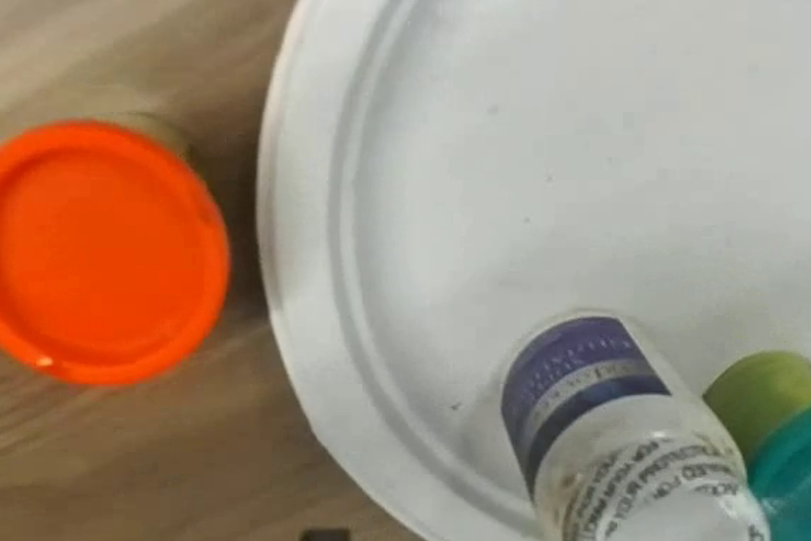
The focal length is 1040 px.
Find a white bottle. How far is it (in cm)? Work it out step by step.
Location: (647, 507)
Endpoints: (542, 530), (715, 419)
Apparent size = √((715 - 542)² + (530 - 419)²) = 206 px
Real size ≈ 4.3 cm
Depth = focal length · real size / apparent size = 1040 · 4.3 / 206 = 21.7 cm
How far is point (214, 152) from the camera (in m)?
0.24
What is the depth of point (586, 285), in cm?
26.7
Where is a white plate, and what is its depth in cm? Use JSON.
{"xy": [760, 125], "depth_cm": 25.2}
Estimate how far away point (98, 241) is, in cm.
19.9
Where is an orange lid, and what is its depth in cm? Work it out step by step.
Location: (87, 221)
Endpoints: (90, 122), (90, 383)
Apparent size = 383 - 122 = 261 px
Real size ≈ 5.1 cm
Depth = focal length · real size / apparent size = 1040 · 5.1 / 261 = 20.3 cm
